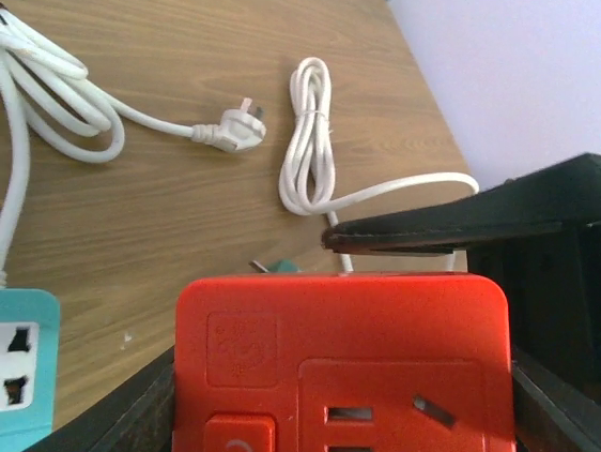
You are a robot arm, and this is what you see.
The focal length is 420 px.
Query: If the teal power strip tows the white plug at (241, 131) behind it, which way is the pair heading in the image, right or left? Format: JSON
Result: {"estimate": "left"}
Query: If the camera pans right, will the teal power strip drift toward the middle of the frame? Format: JSON
Result: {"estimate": "no"}
Query: Subtracting the camera distance of the white plug from that of the teal power strip, is the result negative or positive? Format: JSON
Result: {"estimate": "negative"}
Query: If the camera focused exactly on the teal power strip, would the white plug be blurred because it lies in front of the focus or behind the focus? Format: JSON
Result: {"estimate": "behind the focus"}
